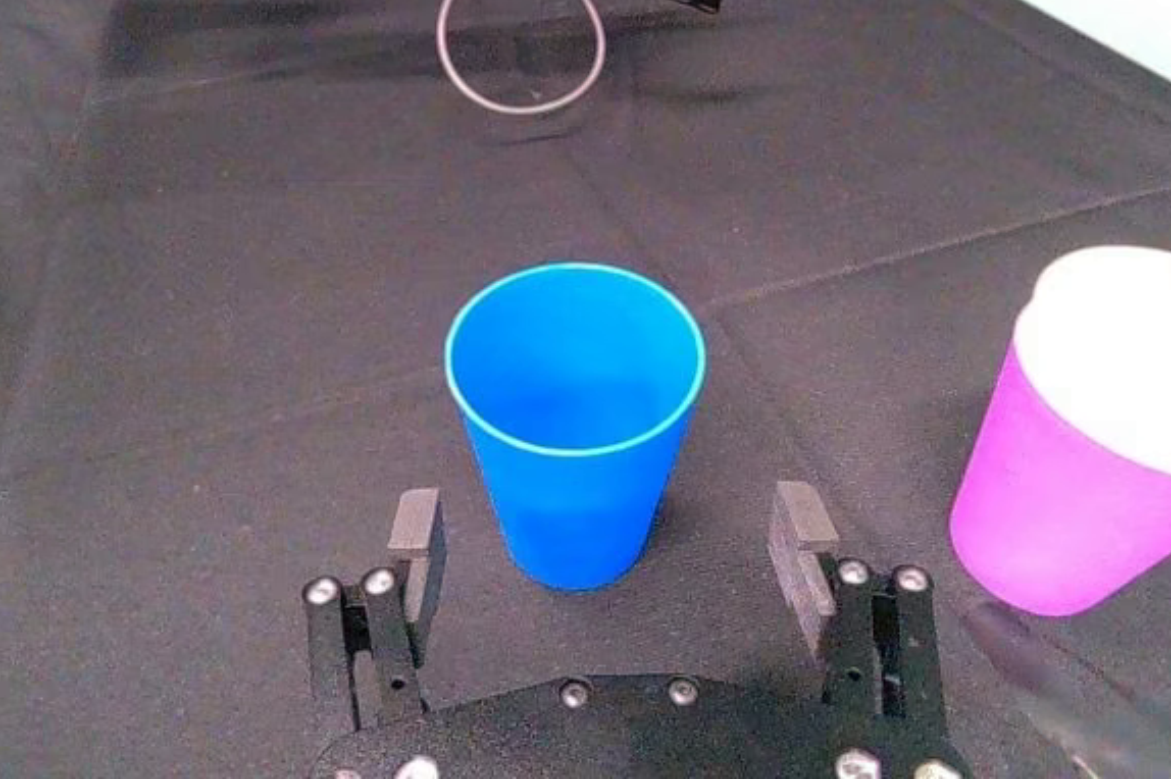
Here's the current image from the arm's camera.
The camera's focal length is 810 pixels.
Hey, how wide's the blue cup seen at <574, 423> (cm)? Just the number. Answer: 5.8
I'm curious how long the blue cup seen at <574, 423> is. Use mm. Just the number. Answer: 88
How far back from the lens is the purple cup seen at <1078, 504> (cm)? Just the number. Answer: 19.0
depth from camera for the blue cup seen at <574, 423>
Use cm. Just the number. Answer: 25.4
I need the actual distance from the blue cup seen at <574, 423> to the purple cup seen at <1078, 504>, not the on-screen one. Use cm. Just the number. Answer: 13.5
